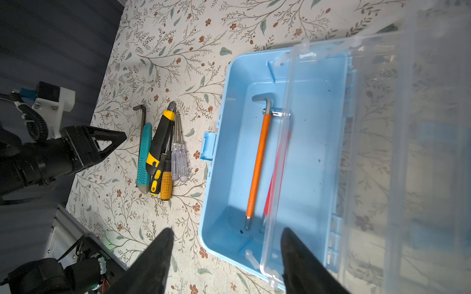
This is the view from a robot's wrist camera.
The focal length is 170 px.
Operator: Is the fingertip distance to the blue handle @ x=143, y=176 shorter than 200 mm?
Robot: no
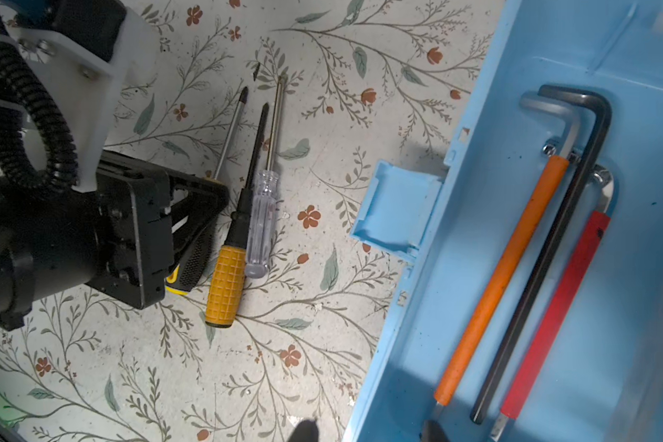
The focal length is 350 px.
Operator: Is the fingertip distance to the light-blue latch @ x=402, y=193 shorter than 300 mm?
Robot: yes
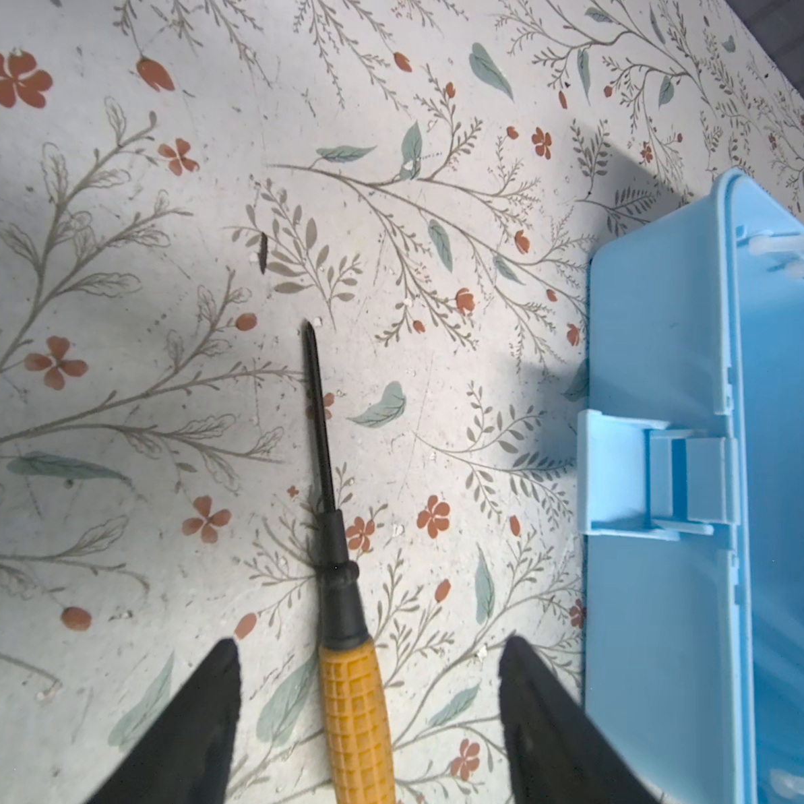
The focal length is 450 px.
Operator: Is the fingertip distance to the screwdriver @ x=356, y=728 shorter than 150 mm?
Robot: yes
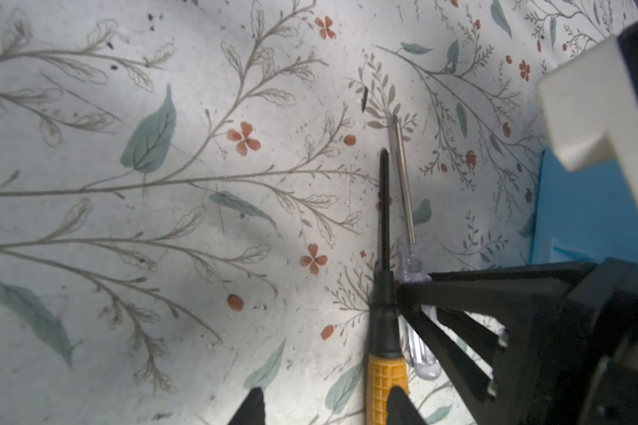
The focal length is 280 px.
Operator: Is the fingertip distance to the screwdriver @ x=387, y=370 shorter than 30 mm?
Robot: no
